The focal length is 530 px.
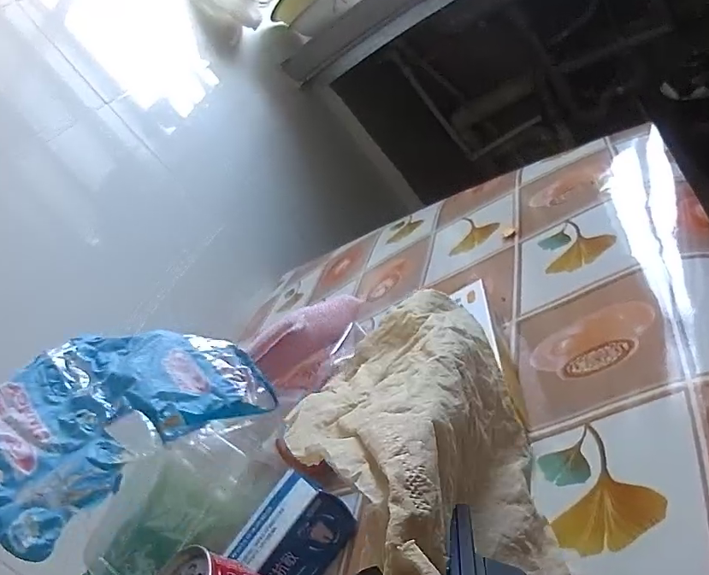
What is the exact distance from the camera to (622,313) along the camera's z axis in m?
0.257

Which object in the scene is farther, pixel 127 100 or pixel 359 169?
pixel 359 169

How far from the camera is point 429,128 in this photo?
5.033 feet

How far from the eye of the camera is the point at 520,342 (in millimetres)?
301

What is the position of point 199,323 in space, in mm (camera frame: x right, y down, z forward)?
(-229, 45, 755)

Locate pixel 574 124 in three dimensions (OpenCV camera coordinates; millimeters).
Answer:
(593, -489, 1357)

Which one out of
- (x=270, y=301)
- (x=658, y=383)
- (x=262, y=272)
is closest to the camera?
(x=658, y=383)

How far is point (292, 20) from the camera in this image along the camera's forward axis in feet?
3.795

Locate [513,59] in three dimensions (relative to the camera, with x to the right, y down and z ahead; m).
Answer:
(0.417, -0.673, 1.363)

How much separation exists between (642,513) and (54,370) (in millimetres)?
326

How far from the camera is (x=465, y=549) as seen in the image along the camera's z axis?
0.090 m

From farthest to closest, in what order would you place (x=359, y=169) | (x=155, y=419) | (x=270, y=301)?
(x=359, y=169) > (x=270, y=301) > (x=155, y=419)

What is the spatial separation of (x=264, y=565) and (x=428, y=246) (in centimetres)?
34.4

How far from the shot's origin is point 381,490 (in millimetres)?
94

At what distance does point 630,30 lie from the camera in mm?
1094

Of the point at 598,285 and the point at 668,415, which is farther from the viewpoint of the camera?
the point at 598,285

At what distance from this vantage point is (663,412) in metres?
0.191

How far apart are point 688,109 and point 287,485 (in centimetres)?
108.9

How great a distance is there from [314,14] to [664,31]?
0.845 m

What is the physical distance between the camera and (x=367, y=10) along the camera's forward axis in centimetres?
104.1

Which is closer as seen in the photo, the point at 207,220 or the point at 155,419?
the point at 155,419

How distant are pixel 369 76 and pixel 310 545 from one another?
133.9cm

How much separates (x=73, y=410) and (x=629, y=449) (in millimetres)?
288
